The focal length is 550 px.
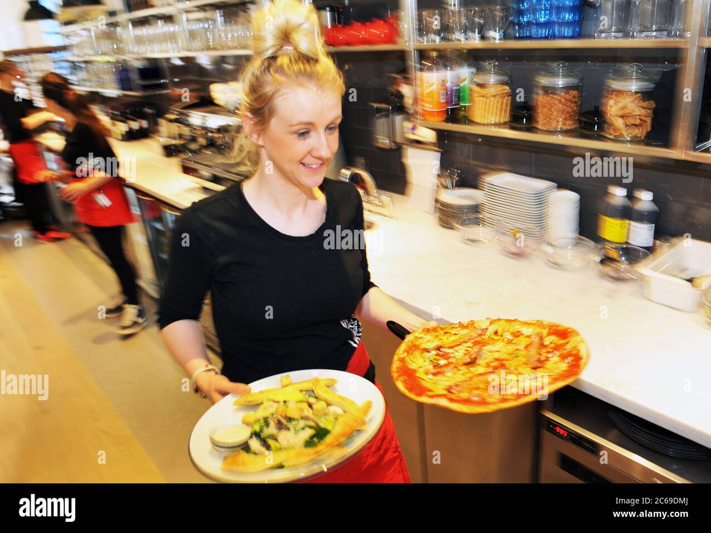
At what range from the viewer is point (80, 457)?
268 centimetres

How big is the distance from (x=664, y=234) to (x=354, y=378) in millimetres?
1334

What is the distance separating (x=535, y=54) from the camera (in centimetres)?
214

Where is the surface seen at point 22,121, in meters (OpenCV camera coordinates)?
(-3.02, -1.31, 5.01)

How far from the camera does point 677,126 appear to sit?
5.15 feet

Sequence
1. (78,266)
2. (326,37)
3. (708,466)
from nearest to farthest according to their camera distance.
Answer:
(708,466) → (326,37) → (78,266)

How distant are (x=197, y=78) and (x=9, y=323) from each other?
8.14 ft

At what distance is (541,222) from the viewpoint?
2.23 meters

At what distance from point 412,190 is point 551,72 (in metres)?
0.93

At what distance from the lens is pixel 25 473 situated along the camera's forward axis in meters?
2.62

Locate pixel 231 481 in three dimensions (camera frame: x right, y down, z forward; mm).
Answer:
(-243, 421, 1084)

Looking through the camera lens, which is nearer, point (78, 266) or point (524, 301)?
point (524, 301)

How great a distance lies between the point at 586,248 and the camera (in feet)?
6.83

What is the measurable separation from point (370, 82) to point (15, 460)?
2.63 m

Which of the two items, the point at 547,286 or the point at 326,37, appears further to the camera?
the point at 326,37

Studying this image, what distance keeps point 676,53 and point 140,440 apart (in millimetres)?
2756

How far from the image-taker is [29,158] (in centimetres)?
527

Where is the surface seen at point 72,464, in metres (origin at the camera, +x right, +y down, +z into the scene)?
(-1.34, 0.94, 2.62)

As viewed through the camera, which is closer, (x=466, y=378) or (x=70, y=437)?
(x=466, y=378)

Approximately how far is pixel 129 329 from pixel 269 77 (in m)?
3.07

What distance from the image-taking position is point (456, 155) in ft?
8.82

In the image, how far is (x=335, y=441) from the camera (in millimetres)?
1156

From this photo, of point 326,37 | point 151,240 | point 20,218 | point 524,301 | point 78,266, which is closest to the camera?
point 524,301
